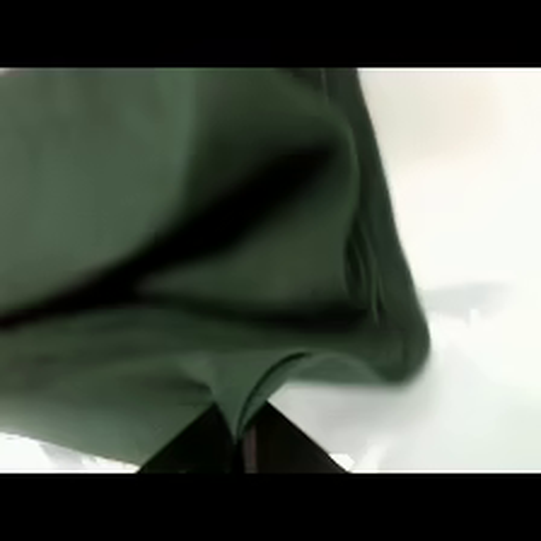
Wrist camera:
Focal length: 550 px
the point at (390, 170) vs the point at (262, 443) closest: the point at (262, 443)
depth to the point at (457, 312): 21.1 centimeters
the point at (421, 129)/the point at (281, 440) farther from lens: the point at (421, 129)
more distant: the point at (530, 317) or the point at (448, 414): the point at (448, 414)
